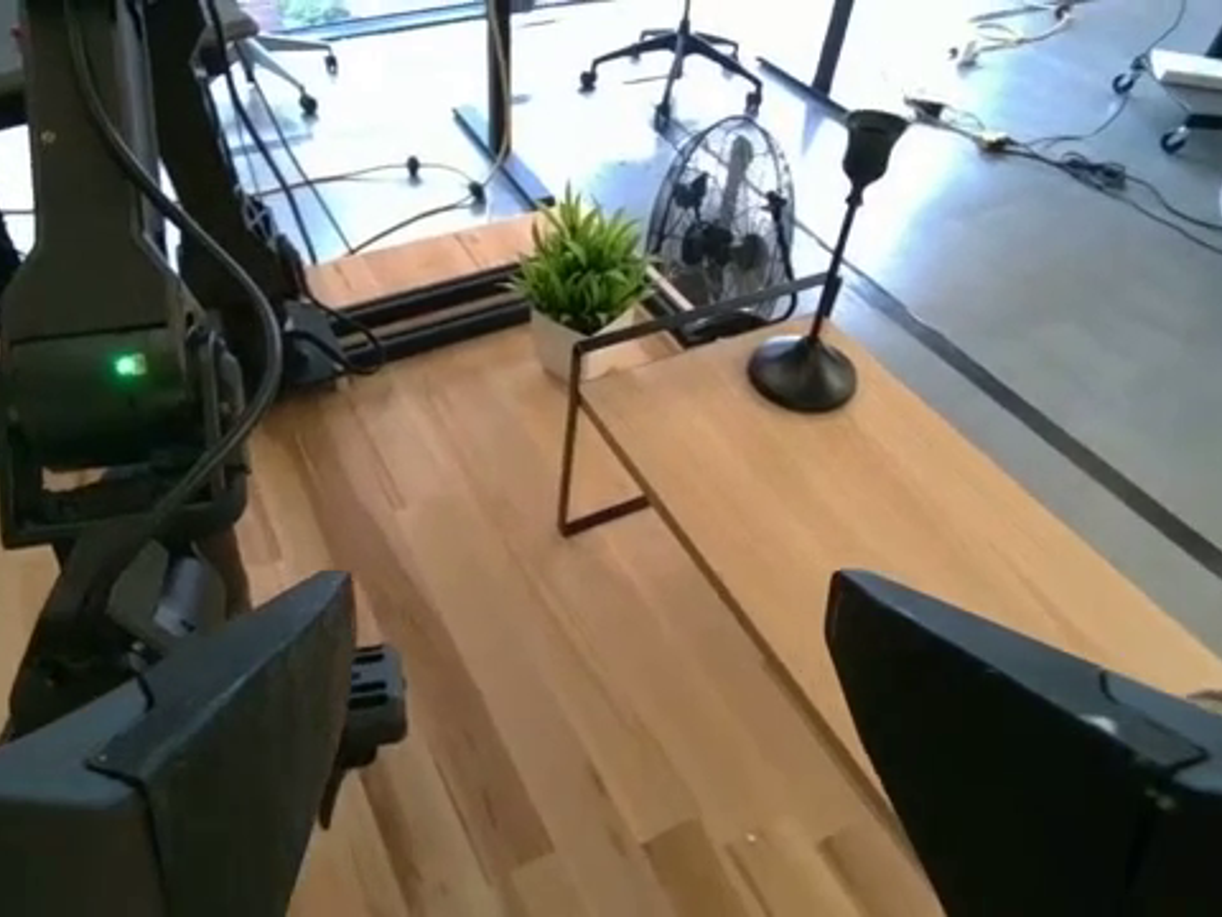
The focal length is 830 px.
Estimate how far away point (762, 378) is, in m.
0.52
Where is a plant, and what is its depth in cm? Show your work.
Location: (579, 281)
Opposite edges: (533, 239), (642, 294)
Apparent size = √((642 - 533)² + (294 - 239)²) = 122 px
True size ≈ 10.1 cm
Distance = focal length · true size / apparent size = 830 · 10.1 / 122 = 68.7 cm
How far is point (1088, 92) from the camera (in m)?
3.27
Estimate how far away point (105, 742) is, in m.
0.06
